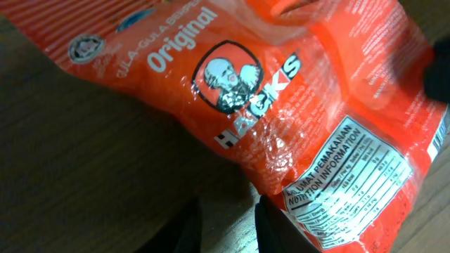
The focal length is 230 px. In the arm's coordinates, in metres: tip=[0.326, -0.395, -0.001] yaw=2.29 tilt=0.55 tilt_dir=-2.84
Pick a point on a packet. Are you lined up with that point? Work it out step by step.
Packet: pixel (285, 77)
Spot straight below the gripper: (221, 204)
Offset right in the image ~ 0.010 m
Offset up in the image ~ 0.047 m
Image right, in the arm's axes = (cos(yaw), sin(yaw)) = (cos(2.29), sin(2.29)) = (-0.659, 0.752)
Image up, in the arm's axes = (-sin(yaw), cos(yaw)) = (-0.752, -0.659)
Move = offset right * image right + offset up * image up = 0.010 * (-0.659, 0.752) + 0.047 * (-0.752, -0.659) = (-0.042, -0.023) m
New position = tip + move = (0.326, -0.395) + (-0.042, -0.023) = (0.284, -0.418) m
Length of the move = sqrt((-0.042)**2 + (-0.023)**2) = 0.048 m
Lined up (within 0.02 m)? 0.048 >= 0.02, so no
